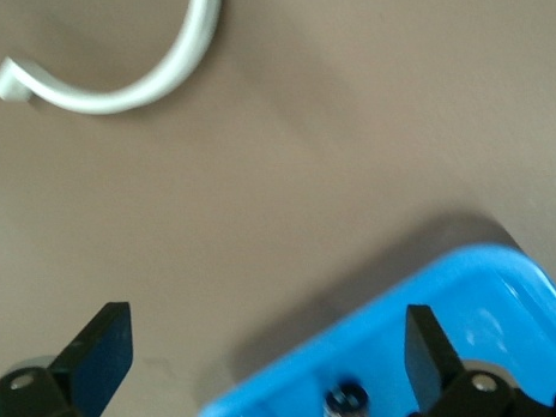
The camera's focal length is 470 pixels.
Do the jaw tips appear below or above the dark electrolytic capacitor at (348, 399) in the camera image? Above
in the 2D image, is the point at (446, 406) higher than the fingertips No
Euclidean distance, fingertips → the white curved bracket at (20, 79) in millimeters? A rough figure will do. Approximately 236 mm
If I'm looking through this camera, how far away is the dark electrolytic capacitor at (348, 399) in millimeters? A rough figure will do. Approximately 311 mm
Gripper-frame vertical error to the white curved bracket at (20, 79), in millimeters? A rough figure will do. Up 98 mm
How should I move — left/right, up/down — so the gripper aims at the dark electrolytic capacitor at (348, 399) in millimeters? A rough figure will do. Right 44 mm / down 116 mm
